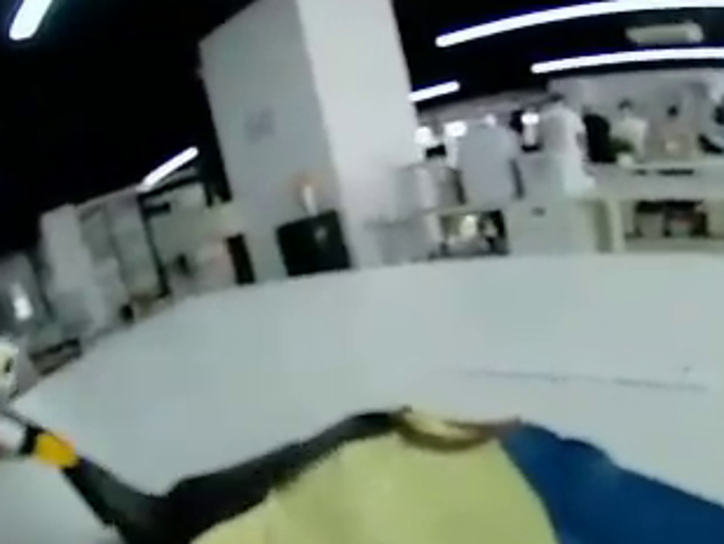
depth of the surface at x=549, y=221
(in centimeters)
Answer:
238.6
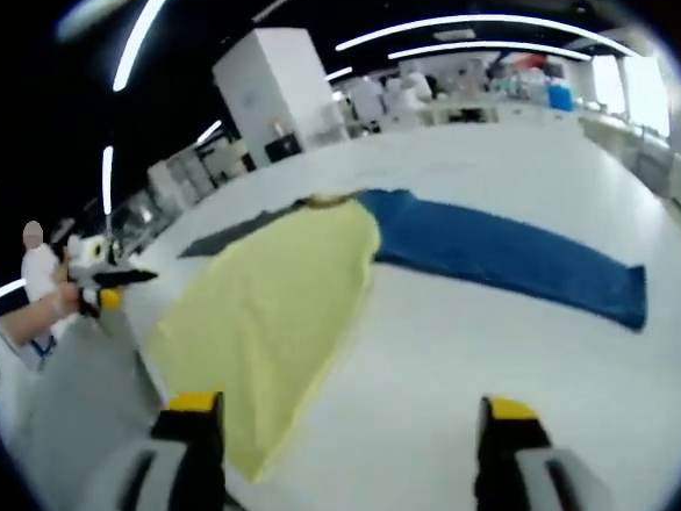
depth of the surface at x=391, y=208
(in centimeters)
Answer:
34.7
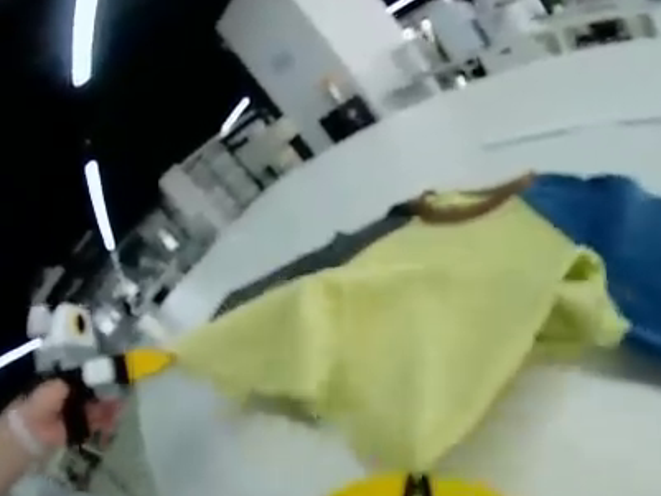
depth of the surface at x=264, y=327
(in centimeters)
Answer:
27.1
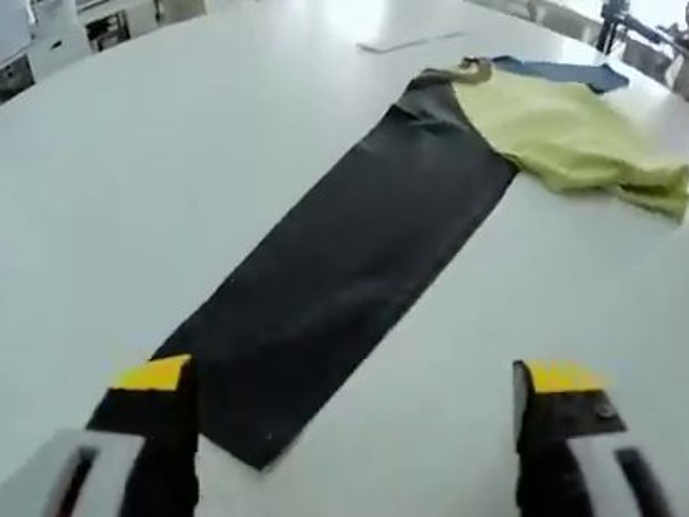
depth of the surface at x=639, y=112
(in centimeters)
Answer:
42.4
